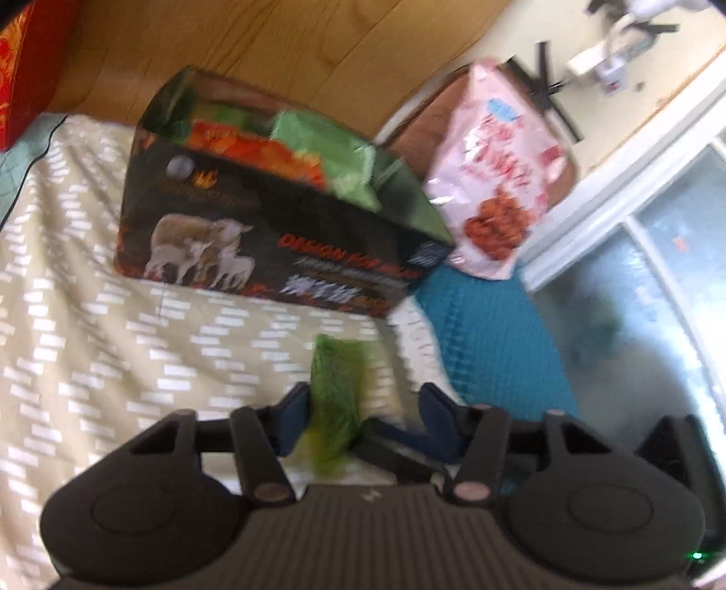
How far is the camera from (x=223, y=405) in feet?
0.473

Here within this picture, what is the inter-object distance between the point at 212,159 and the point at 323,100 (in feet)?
0.801

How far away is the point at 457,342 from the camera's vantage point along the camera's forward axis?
0.294 meters

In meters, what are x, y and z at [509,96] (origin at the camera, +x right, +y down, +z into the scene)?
(0.149, -0.232, 0.289)

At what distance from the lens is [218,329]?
0.164m

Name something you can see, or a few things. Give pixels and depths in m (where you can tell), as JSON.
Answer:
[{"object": "green packet", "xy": [338, 395]}, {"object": "dark box", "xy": [272, 236], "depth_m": 0.160}, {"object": "blue cloth", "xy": [499, 354], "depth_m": 0.333}, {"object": "spotty blanket", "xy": [113, 341], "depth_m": 0.123}, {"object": "big pink snack bag", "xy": [499, 181], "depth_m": 0.325}]

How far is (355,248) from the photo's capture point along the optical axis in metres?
0.185

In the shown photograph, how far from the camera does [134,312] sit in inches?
5.40

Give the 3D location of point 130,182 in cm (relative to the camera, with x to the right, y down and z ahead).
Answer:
(-10.3, -5.5, 10.9)

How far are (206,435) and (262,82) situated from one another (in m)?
0.319

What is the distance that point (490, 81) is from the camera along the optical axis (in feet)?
0.918

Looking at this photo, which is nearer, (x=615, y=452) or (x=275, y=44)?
(x=615, y=452)

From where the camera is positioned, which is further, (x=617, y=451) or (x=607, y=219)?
(x=607, y=219)

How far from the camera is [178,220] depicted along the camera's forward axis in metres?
0.132

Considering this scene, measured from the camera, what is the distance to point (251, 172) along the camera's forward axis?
12.7 centimetres

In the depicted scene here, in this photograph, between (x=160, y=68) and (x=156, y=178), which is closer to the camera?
(x=156, y=178)

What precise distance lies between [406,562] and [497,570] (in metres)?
0.015

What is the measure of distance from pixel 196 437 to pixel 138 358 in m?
0.078
